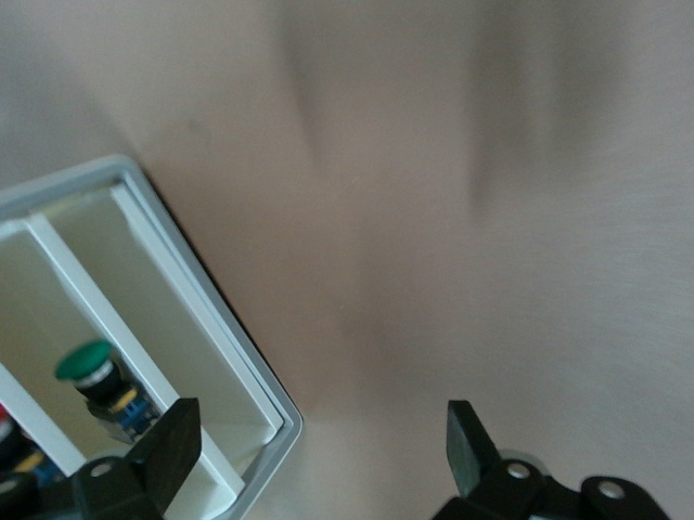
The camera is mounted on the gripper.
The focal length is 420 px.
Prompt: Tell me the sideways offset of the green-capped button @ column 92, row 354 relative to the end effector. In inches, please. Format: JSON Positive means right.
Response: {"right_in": -7.0}

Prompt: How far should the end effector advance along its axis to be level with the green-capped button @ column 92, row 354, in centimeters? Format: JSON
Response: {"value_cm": 13.8}

